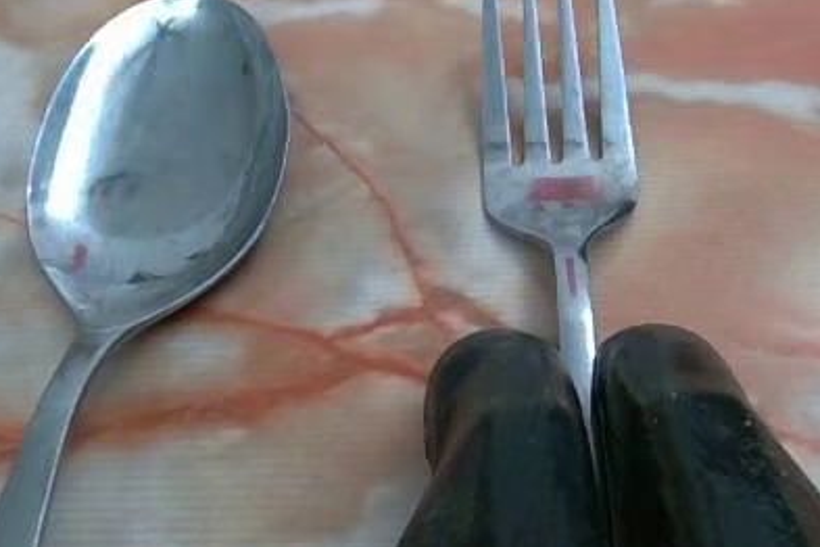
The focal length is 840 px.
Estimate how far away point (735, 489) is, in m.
0.073
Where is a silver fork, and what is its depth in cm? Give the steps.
Pixel: (556, 203)
Endpoints: (483, 185), (637, 185)
Size in pixels = 637 - 483 = 154 px
True size ≈ 2.3 cm
Depth = focal length × true size / size in pixels = 840 × 2.3 / 154 = 12.5 cm
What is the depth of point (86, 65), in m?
0.145
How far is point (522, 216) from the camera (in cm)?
12.5
